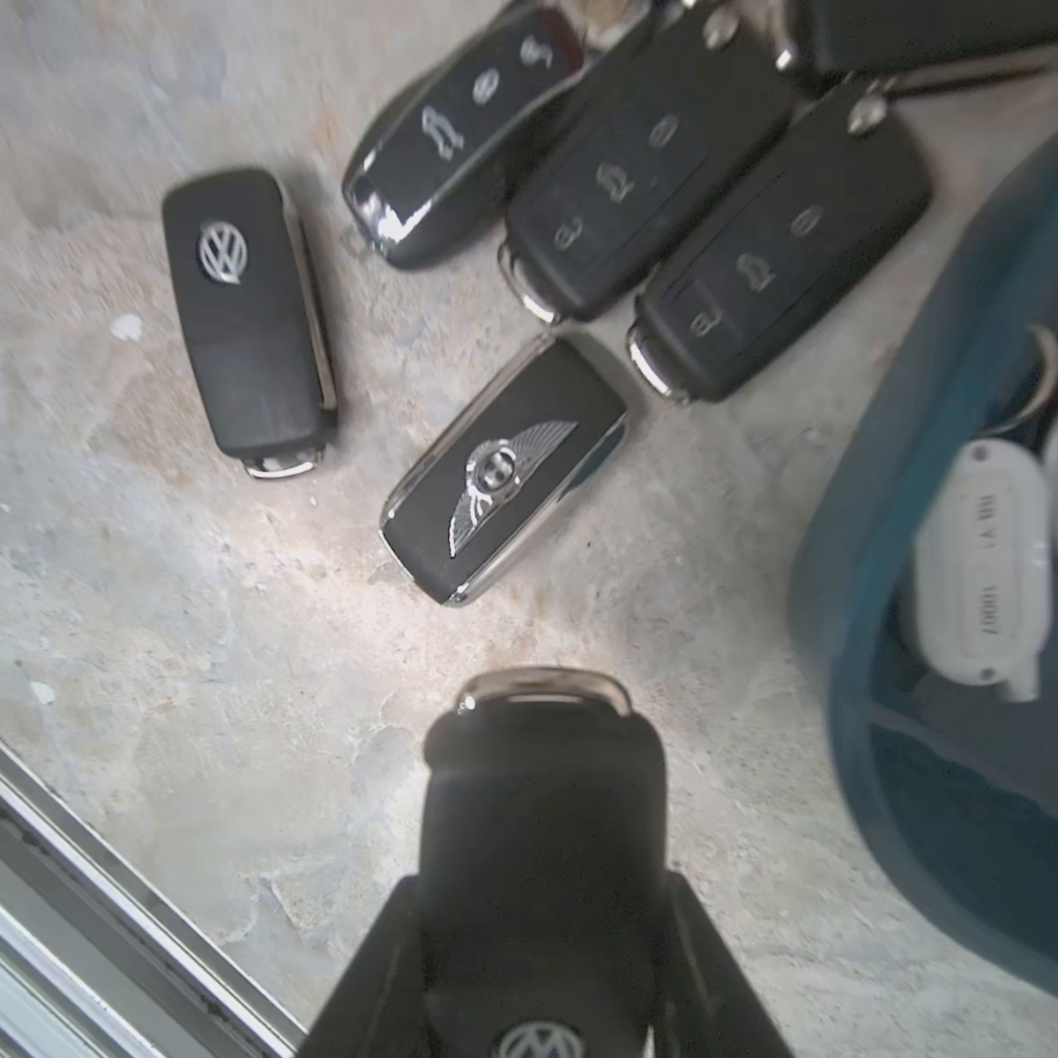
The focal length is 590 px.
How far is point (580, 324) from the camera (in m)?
0.158
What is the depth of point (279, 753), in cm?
18.6
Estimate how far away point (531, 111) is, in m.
0.135
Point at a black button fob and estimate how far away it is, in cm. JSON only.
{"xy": [829, 200], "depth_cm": 12.9}
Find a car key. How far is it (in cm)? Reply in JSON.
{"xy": [247, 299], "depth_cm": 15.0}
